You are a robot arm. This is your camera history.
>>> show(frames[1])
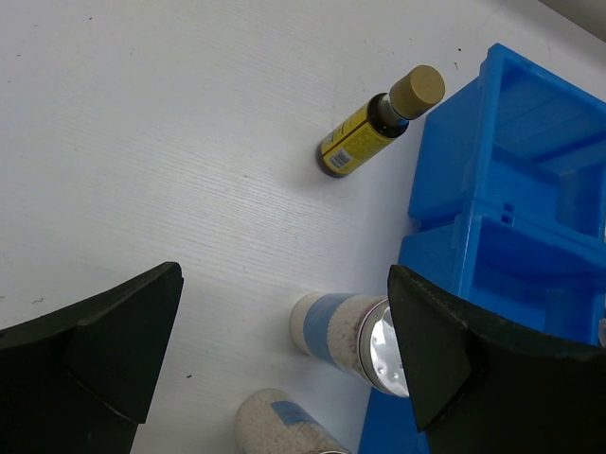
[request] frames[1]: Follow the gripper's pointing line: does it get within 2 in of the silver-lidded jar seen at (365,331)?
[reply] No.
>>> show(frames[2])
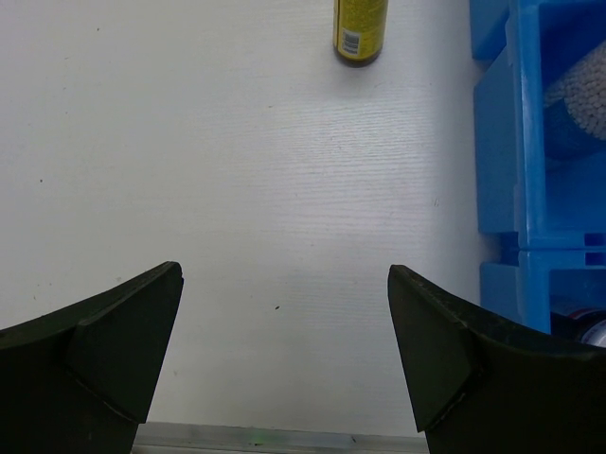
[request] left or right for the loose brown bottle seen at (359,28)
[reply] Right, judging by the image.
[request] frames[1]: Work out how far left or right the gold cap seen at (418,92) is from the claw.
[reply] Roughly 3.3 in right for the gold cap seen at (418,92).
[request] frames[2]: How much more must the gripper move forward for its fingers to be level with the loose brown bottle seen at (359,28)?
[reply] That'd be 8.4 in.
